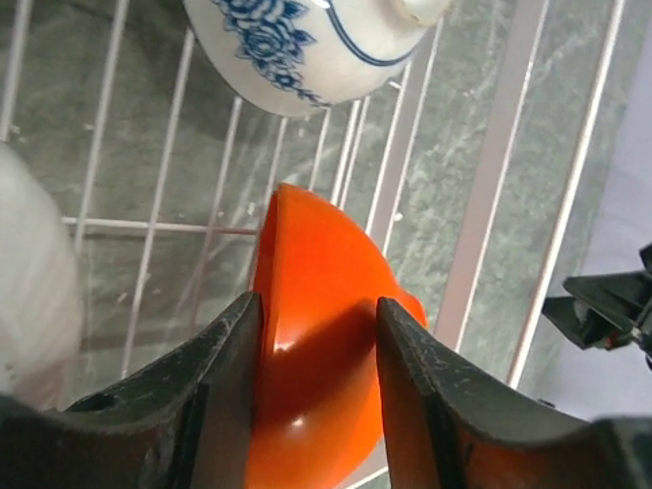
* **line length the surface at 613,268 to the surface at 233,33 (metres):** 0.86
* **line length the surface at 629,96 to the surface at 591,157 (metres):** 0.17
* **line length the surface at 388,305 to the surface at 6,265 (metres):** 0.09
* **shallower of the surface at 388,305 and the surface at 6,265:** surface at 6,265
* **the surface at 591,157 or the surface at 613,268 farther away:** surface at 613,268
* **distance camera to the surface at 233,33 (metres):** 0.17
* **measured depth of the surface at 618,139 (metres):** 0.84
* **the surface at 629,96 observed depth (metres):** 0.83
